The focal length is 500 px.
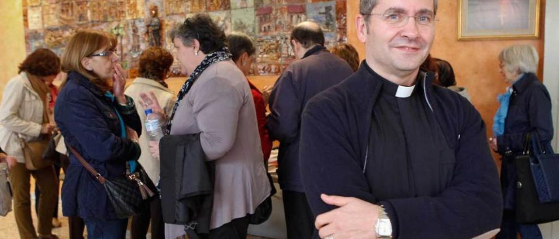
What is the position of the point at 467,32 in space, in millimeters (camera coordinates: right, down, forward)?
(1640, -762, 4355)

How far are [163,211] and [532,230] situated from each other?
250 cm

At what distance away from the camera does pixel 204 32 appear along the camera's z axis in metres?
2.53

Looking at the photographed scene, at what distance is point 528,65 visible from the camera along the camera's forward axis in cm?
341

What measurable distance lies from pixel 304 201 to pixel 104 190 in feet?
3.75

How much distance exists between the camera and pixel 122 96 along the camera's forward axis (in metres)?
3.01

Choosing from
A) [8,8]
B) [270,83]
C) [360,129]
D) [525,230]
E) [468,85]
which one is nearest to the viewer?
[360,129]

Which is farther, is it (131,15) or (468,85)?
(131,15)

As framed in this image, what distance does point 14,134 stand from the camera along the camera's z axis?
4211 mm

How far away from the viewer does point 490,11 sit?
13.9 ft

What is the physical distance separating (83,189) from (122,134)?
0.36 meters

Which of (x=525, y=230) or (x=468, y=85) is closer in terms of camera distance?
(x=525, y=230)

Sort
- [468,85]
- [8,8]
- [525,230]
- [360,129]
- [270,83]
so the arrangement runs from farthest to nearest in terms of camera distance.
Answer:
[8,8], [270,83], [468,85], [525,230], [360,129]

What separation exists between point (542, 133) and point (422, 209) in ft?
7.65

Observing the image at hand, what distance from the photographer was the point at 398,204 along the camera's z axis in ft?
4.06

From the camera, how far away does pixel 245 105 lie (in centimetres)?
251

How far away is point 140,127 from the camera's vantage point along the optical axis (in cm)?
308

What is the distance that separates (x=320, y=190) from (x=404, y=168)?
0.79ft

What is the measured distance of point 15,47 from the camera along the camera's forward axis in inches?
277

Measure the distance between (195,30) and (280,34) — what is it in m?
2.68

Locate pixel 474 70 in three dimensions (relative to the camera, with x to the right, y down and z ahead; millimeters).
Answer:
(1721, -435, 4426)

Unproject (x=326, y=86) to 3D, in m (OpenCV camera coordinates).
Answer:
(0.29, -0.20, 3.03)

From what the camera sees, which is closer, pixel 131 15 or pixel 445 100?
pixel 445 100
